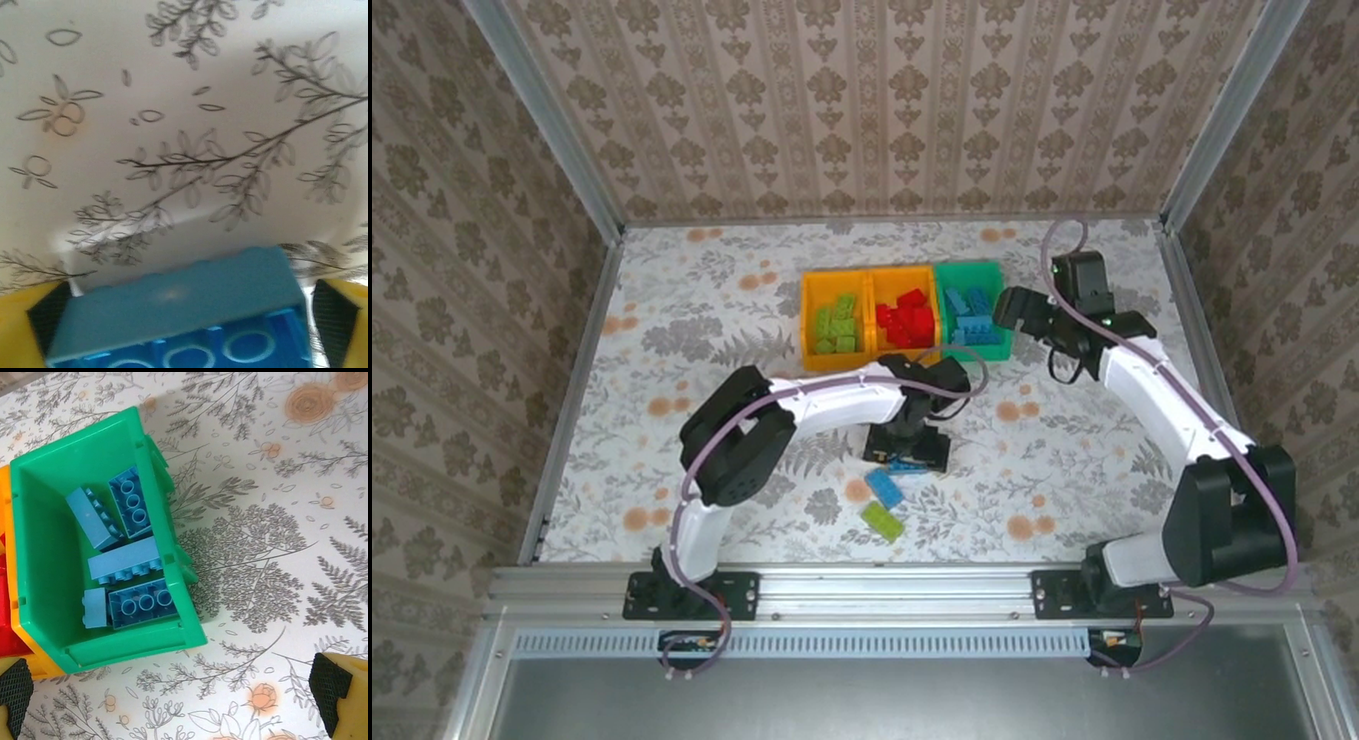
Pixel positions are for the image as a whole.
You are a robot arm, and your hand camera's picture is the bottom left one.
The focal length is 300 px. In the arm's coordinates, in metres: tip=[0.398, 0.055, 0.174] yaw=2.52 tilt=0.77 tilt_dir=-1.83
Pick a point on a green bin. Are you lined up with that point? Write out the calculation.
Green bin: at (73, 656)
Spot straight below the gripper: (234, 650)
Gap right in the image ≈ -0.119 m
Gap up in the image ≈ -0.003 m
Image right, in the arm's axes = (cos(yaw), sin(yaw)) = (cos(2.52), sin(2.52)) = (-0.813, 0.582)
Image up, in the arm's axes = (-sin(yaw), cos(yaw)) = (-0.582, -0.813)
Move = gap right × image right + gap up × image up = -0.119 × (-0.813, 0.582) + (-0.003) × (-0.582, -0.813) = (0.098, -0.067) m
Target = tip + move = (0.398, 0.055) + (0.098, -0.067) = (0.496, -0.012) m
Distance to move = √(0.098² + (-0.067)²) = 0.119 m
Lined up (within 0.02 m)? 0.119 ≥ 0.02, so no
